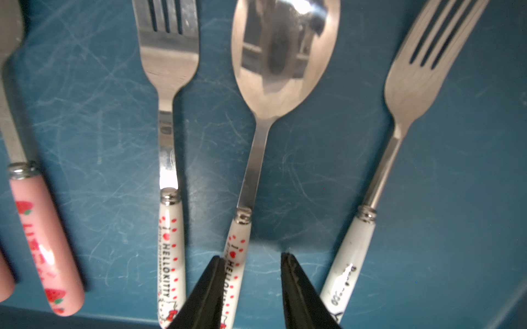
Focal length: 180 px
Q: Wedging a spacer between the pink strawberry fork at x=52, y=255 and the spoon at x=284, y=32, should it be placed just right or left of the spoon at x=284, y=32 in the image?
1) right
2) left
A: 2
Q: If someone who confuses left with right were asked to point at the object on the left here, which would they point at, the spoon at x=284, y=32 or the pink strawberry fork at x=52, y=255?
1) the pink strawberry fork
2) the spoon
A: 2
